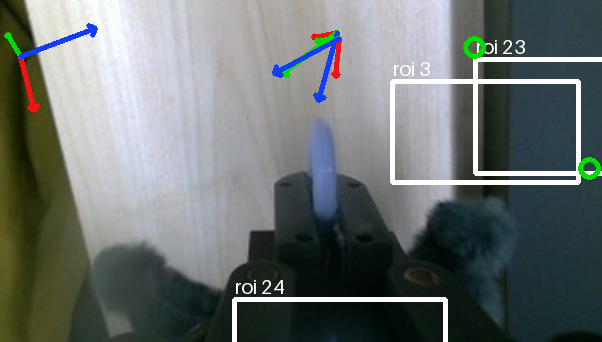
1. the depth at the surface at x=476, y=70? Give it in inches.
The surface at x=476, y=70 is at a depth of 5.4 inches.
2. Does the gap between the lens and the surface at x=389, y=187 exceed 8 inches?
No.
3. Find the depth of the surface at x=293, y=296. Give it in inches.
The distance between the lens and the surface at x=293, y=296 is 2.6 inches.
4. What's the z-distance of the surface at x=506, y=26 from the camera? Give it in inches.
The scene depth at the surface at x=506, y=26 is 5.1 inches.
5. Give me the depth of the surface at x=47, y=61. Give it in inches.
The distance from the camera to the surface at x=47, y=61 comes out to 6.2 inches.
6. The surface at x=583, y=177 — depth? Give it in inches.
In this image, the depth of the surface at x=583, y=177 is roughly 5.4 inches.
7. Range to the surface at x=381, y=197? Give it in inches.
From the lens, the surface at x=381, y=197 is about 6.0 inches away.
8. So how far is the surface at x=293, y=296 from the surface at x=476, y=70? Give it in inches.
Straight-line distance, the surface at x=293, y=296 to the surface at x=476, y=70: 4.1 inches.
